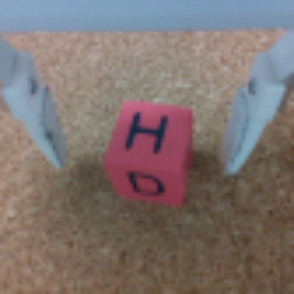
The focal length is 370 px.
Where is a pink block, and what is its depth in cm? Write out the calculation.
Location: (148, 155)
Edge pixels: (111, 145), (190, 158)
Size in pixels = √((190 − 111)² + (158 − 145)²) = 80 px
Physical size ≈ 3.5 cm
Depth = focal length × physical size / size in pixels = 370 × 3.5 / 80 = 16.2 cm
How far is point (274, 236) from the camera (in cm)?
17.6
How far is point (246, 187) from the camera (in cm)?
19.1
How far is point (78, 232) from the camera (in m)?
0.19
